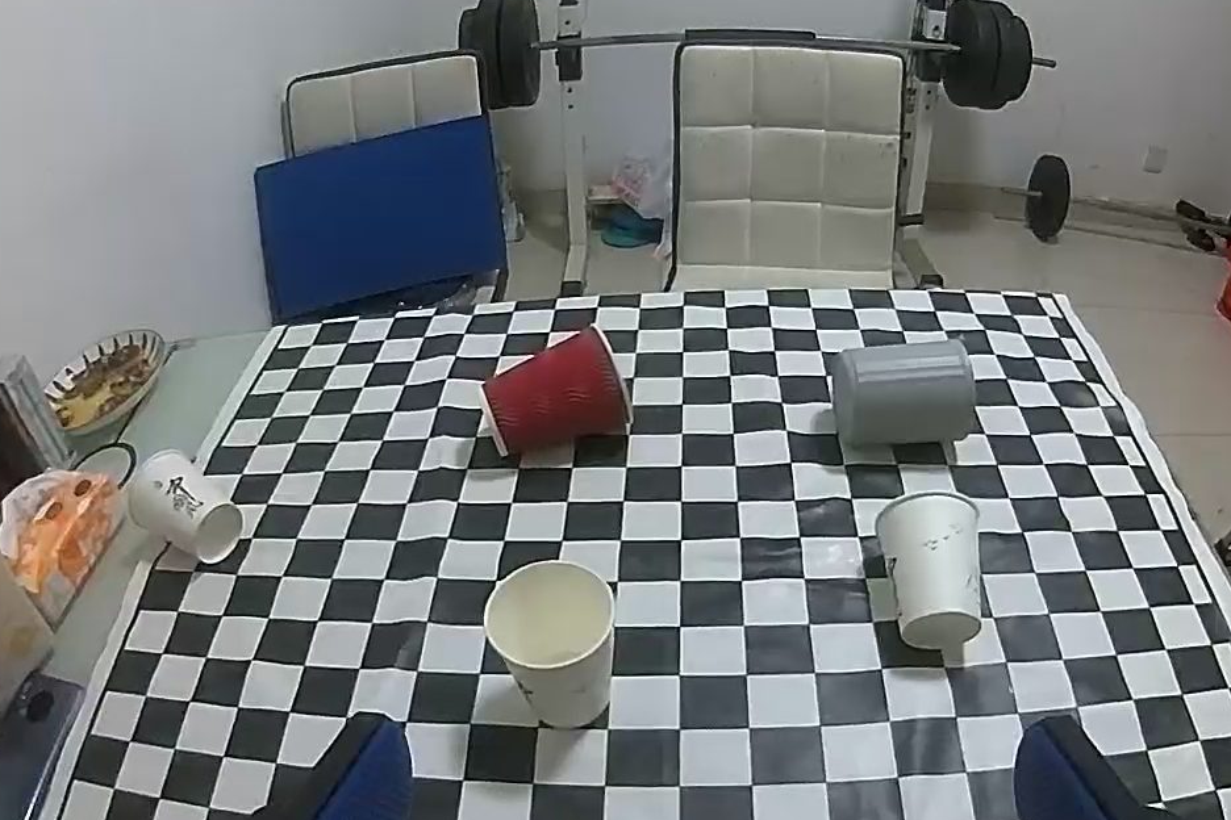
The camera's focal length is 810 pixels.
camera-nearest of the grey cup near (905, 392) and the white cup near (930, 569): white cup
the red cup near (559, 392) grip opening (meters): 0.08
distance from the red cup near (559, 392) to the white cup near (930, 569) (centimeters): 31
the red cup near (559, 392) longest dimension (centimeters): 11
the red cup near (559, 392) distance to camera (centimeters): 62
